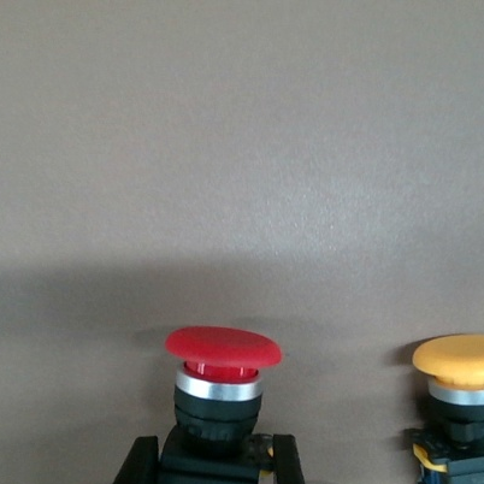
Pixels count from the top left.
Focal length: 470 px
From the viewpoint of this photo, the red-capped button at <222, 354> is 15.1 centimeters away.
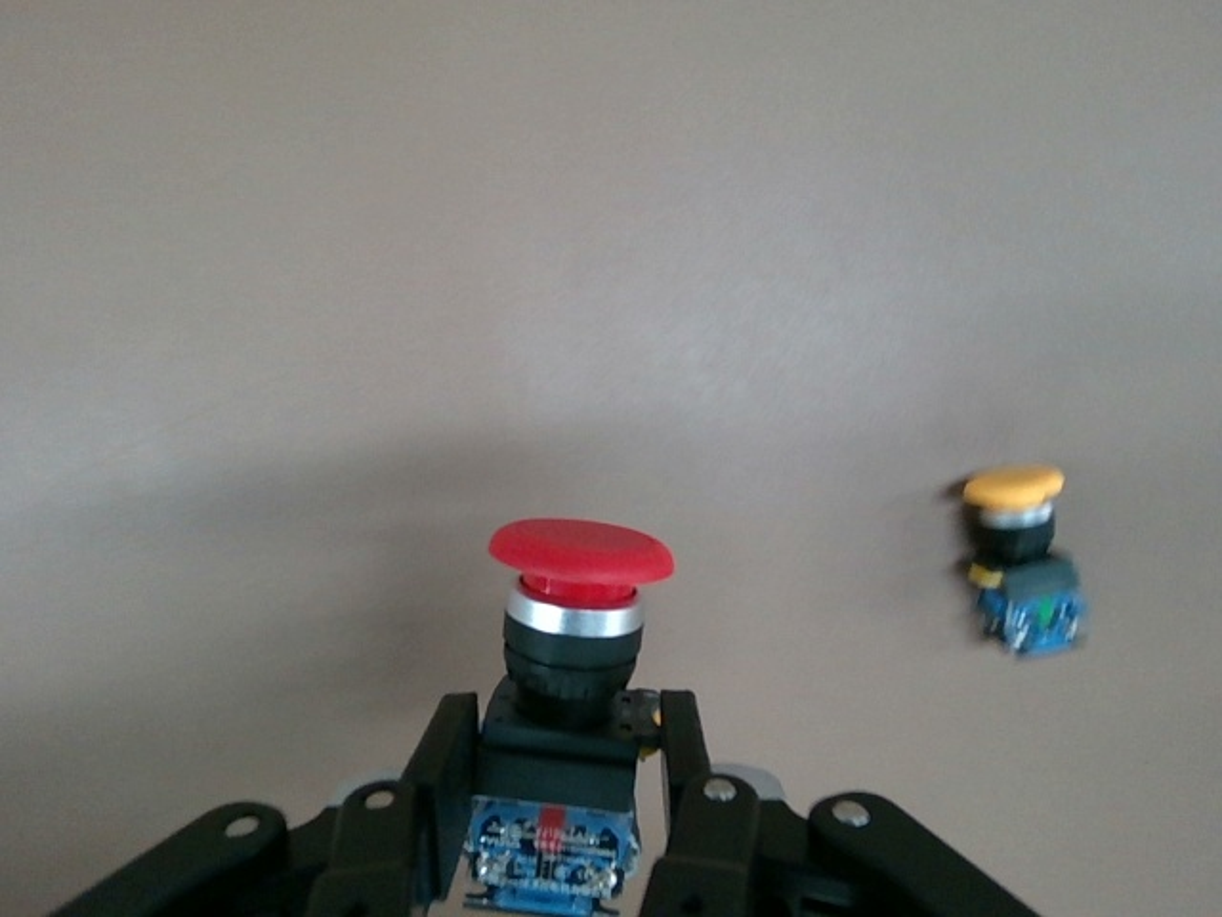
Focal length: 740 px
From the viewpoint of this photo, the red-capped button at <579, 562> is 14.9 centimeters away.
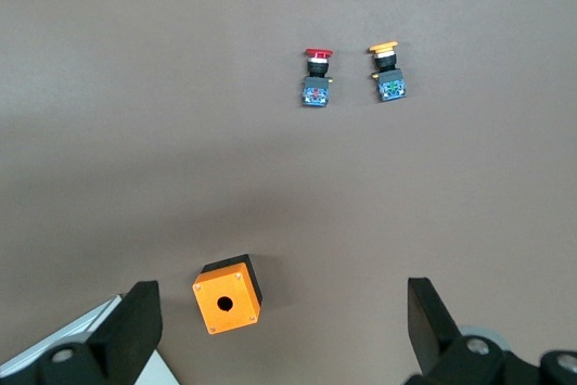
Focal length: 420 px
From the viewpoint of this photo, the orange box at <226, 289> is 57.3 centimeters away.
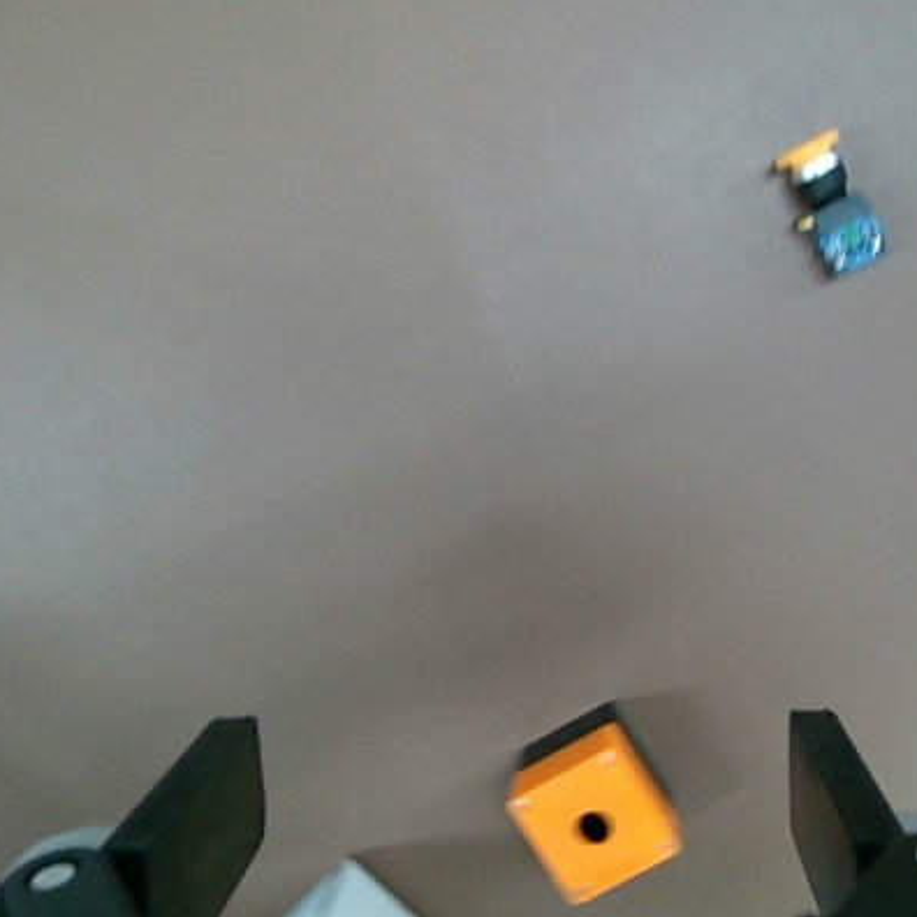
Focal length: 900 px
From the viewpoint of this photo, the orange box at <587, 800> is 52.4 centimeters away.
